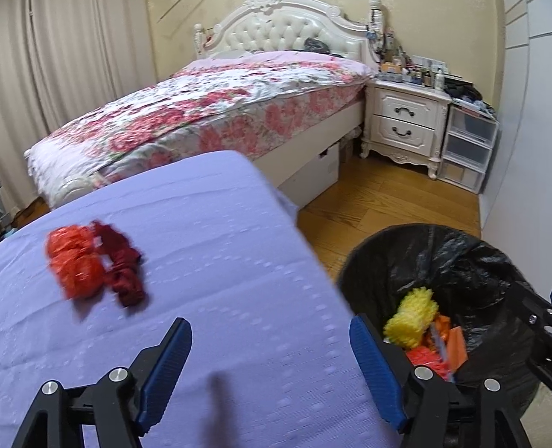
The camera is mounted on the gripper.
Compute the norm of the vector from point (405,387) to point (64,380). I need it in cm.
approx 19.6 centimetres
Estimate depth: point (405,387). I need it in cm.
Somewhere near 6.3 centimetres.
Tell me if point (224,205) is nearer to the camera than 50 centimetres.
Yes.
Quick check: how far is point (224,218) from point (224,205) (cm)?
roughly 2.0 centimetres
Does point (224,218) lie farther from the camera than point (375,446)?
Yes.
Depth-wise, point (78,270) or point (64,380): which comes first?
Point (64,380) is in front.
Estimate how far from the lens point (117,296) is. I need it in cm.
Around 15.0 centimetres.
